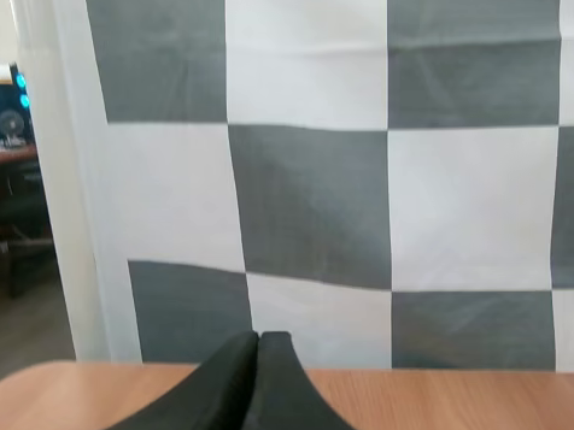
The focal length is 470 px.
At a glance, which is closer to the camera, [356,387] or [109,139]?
[356,387]

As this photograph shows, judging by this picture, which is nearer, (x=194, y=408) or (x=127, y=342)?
(x=194, y=408)

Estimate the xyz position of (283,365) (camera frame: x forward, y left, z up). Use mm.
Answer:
(100, 1, -32)

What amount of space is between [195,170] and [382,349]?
0.26 meters

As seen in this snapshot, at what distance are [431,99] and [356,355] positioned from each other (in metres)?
0.26

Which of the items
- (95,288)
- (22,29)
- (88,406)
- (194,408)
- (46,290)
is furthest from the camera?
(46,290)

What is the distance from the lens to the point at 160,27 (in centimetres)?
47.3

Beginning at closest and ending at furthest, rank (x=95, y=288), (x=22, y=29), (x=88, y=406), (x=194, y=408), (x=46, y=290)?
1. (x=194, y=408)
2. (x=88, y=406)
3. (x=22, y=29)
4. (x=95, y=288)
5. (x=46, y=290)

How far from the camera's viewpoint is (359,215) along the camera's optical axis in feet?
1.49

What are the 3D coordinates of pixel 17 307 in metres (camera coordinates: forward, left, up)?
(2.371, 1.338, -0.464)

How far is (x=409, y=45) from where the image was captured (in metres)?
0.43

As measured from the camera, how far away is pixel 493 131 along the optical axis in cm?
43.0

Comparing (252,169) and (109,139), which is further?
(109,139)

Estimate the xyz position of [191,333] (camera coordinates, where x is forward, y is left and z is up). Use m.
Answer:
(0.549, 0.112, -0.138)

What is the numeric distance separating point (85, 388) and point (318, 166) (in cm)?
30.7

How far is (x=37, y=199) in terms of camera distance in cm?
264.9

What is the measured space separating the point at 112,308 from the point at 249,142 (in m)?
0.28

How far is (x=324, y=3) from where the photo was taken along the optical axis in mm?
441

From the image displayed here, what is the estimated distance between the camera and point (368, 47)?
0.44 metres

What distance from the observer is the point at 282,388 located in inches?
3.40

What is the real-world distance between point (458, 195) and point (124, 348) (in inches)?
17.24

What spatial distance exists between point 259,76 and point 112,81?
162 millimetres

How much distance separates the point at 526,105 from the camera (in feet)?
1.39
